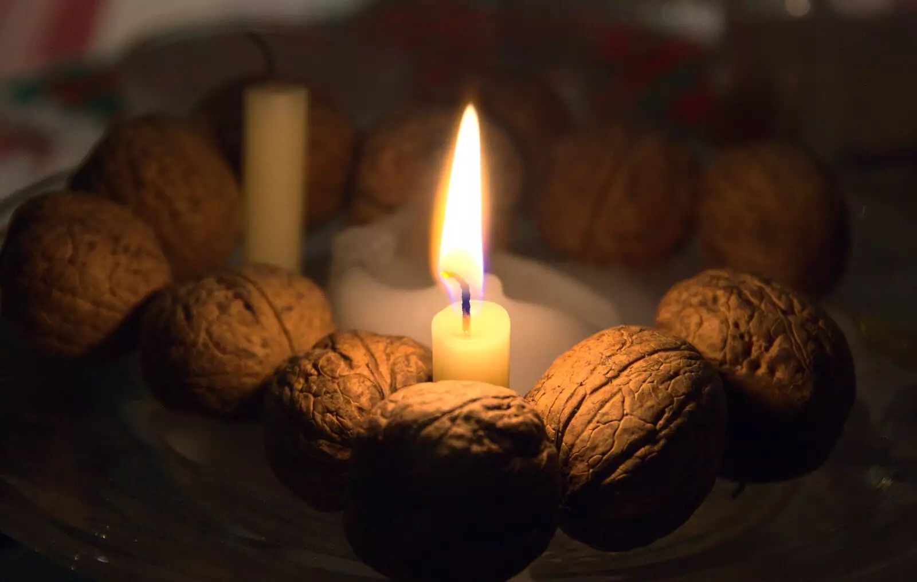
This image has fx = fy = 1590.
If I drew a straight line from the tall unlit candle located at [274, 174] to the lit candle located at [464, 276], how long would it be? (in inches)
approx 3.7 in

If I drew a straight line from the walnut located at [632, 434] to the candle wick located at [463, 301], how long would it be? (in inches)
approx 1.5 in

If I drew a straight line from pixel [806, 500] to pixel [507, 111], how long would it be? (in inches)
approx 5.6 in

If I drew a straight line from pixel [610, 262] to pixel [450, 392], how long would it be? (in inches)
approx 4.7 in

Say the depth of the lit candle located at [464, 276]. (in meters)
The lit candle located at [464, 276] sits about 0.281 m away.

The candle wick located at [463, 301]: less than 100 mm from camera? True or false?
False.

